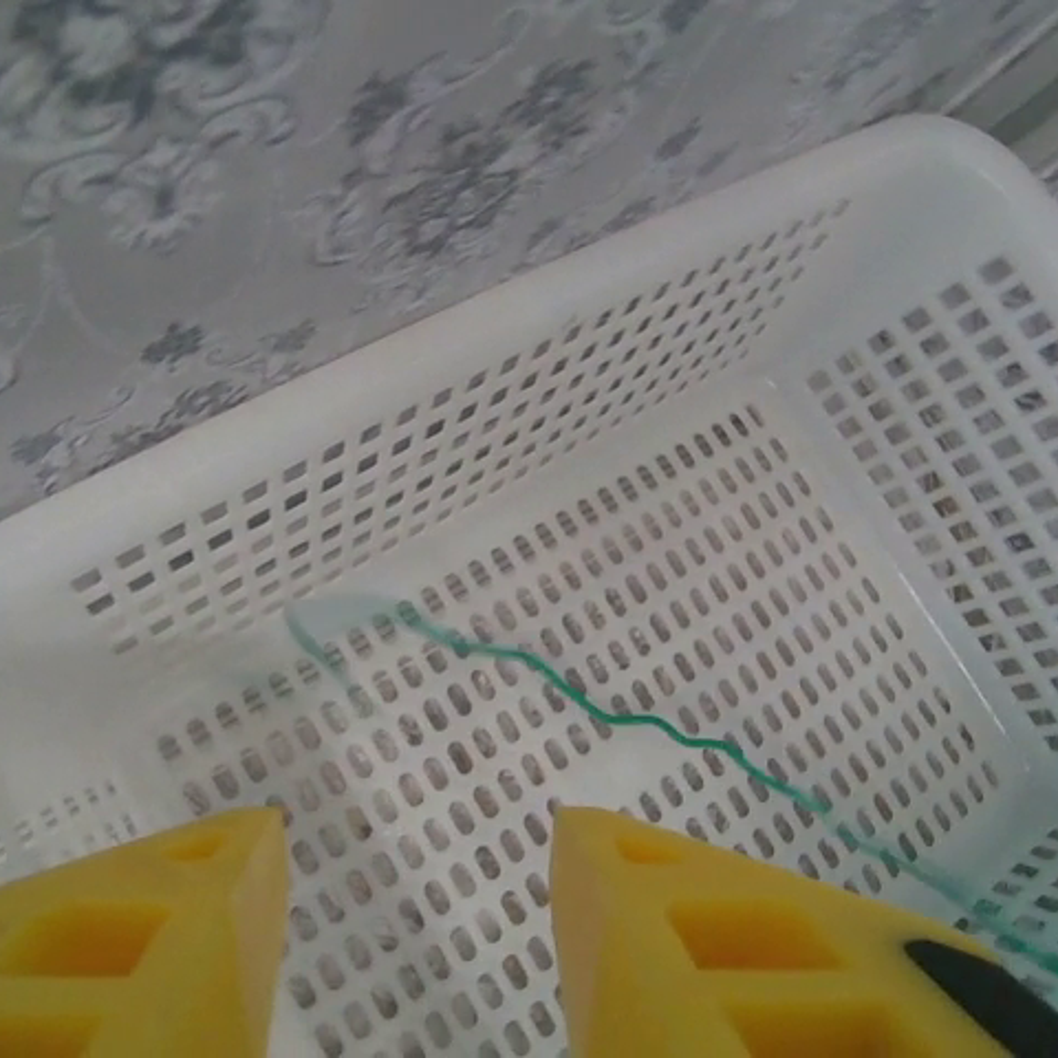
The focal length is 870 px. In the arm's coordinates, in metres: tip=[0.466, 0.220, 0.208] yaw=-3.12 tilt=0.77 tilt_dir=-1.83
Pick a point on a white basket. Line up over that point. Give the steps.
White basket: at (754, 461)
Spot straight below the gripper: (264, 811)
Offset right in the image: about 0.180 m
Offset up in the image: about 0.126 m
Image right, in the arm's axes = (cos(yaw), sin(yaw)) = (cos(-3.12), sin(-3.12)) = (-1.000, -0.022)
Image up, in the arm's axes = (-sin(yaw), cos(yaw)) = (0.022, -1.000)
Move = offset right * image right + offset up * image up = 0.180 * (-1.000, -0.022) + 0.126 * (0.022, -1.000) = (-0.177, -0.130) m
Goal = tip + move = (0.466, 0.220) + (-0.177, -0.130) = (0.289, 0.090) m
Distance to move = sqrt((-0.177)^2 + (-0.130)^2) = 0.220 m
Lined up before moving (within 0.02 m)? 0.220 >= 0.02, so no
